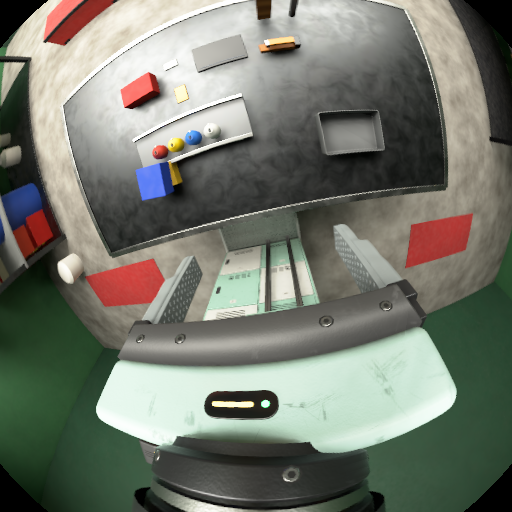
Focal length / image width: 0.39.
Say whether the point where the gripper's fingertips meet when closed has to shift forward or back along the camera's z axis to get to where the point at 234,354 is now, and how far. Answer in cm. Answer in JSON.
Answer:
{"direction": "back", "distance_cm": 9.8}

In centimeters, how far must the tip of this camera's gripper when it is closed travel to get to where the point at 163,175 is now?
50.2

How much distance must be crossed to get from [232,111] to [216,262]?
4.654 ft

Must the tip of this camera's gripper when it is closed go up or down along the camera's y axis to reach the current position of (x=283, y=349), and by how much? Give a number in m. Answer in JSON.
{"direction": "down", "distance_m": 0.030}

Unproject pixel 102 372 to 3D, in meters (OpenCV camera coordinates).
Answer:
(-2.852, 2.165, 2.454)

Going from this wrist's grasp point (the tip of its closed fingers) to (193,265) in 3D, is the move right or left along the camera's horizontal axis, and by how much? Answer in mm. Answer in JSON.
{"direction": "left", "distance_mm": 55}

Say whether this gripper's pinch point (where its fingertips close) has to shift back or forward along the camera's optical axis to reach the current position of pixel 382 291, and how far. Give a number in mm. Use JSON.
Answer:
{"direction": "back", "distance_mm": 94}

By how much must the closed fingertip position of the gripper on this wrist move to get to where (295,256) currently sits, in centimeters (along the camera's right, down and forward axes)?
(23.3, 0.7, 103.5)

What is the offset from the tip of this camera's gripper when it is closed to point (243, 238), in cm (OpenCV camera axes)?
(-9.8, -12.5, 130.3)

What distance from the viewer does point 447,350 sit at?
146.0 cm

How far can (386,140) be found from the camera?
47.8cm

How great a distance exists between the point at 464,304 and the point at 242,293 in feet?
11.382

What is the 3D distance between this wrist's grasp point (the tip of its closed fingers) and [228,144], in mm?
516

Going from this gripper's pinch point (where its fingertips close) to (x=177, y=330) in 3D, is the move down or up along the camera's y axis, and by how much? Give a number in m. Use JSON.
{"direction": "down", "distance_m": 0.032}

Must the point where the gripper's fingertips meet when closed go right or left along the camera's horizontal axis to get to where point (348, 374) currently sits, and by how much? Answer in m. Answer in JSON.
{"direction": "right", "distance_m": 0.016}

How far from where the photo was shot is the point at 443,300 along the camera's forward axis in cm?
191.7

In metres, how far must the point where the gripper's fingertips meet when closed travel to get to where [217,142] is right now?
0.489

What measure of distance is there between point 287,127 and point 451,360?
9.685 feet

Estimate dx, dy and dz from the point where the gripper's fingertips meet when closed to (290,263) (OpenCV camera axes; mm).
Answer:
(183, 45, 928)

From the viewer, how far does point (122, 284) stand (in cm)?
200.1
